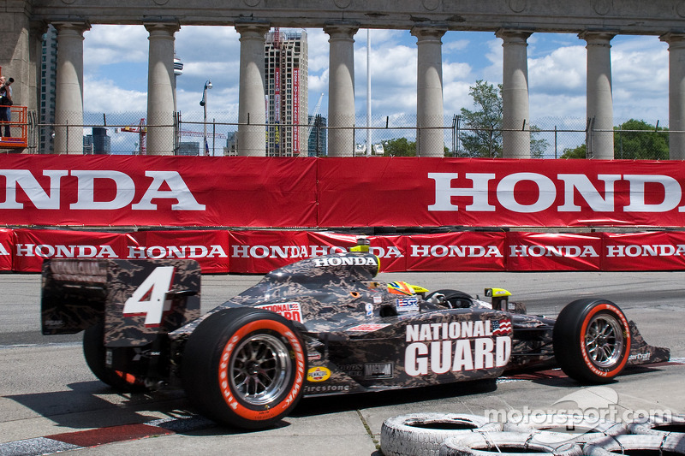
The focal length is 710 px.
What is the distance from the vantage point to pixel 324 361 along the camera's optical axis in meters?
5.79

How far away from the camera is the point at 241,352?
209 inches

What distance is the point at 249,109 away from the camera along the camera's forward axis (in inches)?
1147

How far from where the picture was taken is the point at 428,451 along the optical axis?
4504mm

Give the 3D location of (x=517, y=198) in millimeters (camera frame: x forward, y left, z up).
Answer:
(18844, -4651, 796)

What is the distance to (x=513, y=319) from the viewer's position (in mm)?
7055

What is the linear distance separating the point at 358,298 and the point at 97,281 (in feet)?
7.79

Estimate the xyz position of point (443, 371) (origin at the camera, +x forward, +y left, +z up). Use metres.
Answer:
(6.29, -0.90, -1.28)

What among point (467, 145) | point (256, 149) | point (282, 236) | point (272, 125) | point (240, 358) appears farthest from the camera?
point (467, 145)

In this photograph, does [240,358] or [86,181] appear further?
[86,181]

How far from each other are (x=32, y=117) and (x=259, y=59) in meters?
9.60

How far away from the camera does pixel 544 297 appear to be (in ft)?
44.1

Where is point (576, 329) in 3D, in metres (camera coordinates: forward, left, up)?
(6.67, -2.20, -0.96)

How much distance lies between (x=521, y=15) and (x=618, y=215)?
14.2 meters

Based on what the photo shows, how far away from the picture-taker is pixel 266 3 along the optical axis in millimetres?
29297

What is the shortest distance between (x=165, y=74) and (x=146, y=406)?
2494cm

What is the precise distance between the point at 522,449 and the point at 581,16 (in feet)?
97.7

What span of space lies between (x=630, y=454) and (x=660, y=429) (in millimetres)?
751

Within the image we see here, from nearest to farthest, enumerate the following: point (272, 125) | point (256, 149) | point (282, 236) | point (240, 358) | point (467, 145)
point (240, 358)
point (282, 236)
point (272, 125)
point (256, 149)
point (467, 145)

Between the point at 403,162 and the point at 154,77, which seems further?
the point at 154,77

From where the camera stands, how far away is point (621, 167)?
1919 centimetres

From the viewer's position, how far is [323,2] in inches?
1162

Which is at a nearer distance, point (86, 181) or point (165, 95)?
point (86, 181)
